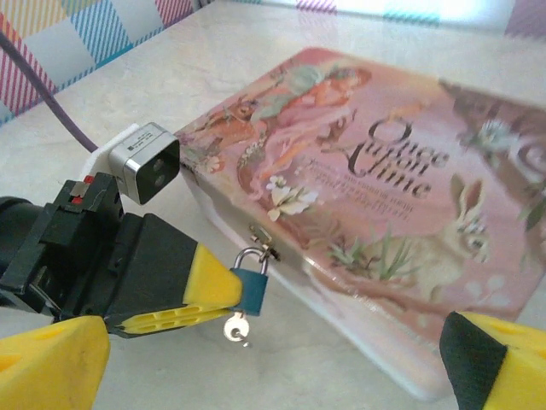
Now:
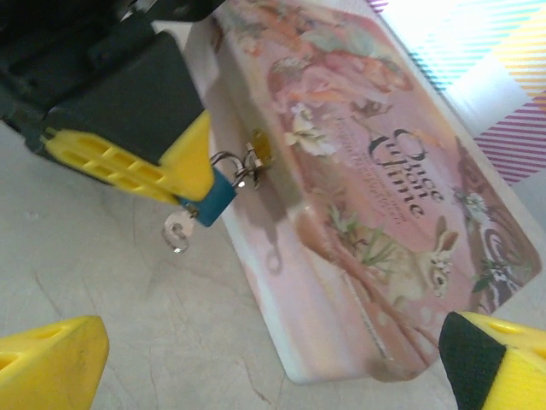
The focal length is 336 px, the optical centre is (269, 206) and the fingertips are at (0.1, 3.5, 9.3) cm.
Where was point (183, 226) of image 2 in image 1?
[238, 328]
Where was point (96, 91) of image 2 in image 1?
[123, 289]
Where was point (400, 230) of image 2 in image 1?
[410, 222]
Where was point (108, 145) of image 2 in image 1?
[150, 313]
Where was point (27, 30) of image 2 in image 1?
[72, 285]
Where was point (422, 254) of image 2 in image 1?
[445, 229]
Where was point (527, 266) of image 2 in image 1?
out of view
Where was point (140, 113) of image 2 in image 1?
[155, 285]
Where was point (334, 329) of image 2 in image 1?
[399, 346]
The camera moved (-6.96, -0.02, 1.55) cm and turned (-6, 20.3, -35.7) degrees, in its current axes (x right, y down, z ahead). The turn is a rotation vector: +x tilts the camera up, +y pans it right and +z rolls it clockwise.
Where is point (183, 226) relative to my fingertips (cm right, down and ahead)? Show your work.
Same point in image 1: (238, 328)
Lens distortion: small
With the camera's turn undone = (238, 328) rotated by (6, -20.3, 35.7) degrees = (54, 221)
Shift in x = 54 - 183 = -129 px
Pixels from centre = 54 - 269 = -215 px
Depth = (focal length * move right - pixels from centre * move ahead) / shift = (336 * (-6.96) - (-215) * 1.55) / (-129) = (-2338.56 - (-333.25)) / (-129) = -2005.31 / (-129) = 15.5 cm
Right of the camera = (x - centre x) * depth / focal length = (183 - 269) * 15.5 / 336 = -4.0 cm
Down from the camera = (y - centre y) * depth / focal length = (226 - 206) * 15.5 / 336 = 0.9 cm
From the fingertips = (right, down, depth) - fingertips = (-4.0, 0.9, 15.5) - (0.1, 3.5, 9.3) = (-4.1, -2.6, 6.2) cm
Between the fingers? no
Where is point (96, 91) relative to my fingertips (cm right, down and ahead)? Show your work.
Same point in image 1: (123, 289)
Lens distortion: small
With the camera's turn undone = (123, 289) rotated by (6, -20.3, 35.7) degrees = (-62, 102)
Shift in x = -62 - 96 = -158 px
Pixels from centre = -62 - 269 = -331 px
Depth = (focal length * move right - pixels from centre * move ahead) / shift = (336 * (-6.96) - (-331) * 1.55) / (-158) = (-2338.56 - (-513.05)) / (-158) = -1825.51 / (-158) = 11.6 cm
Right of the camera = (x - centre x) * depth / focal length = (96 - 269) * 11.6 / 336 = -6.0 cm
Down from the camera = (y - centre y) * depth / focal length = (91 - 206) * 11.6 / 336 = -4.0 cm
From the fingertips = (right, down, depth) - fingertips = (-6.0, -4.0, 11.6) - (0.1, 3.5, 9.3) = (-6.1, -7.5, 2.3) cm
Between the fingers? no
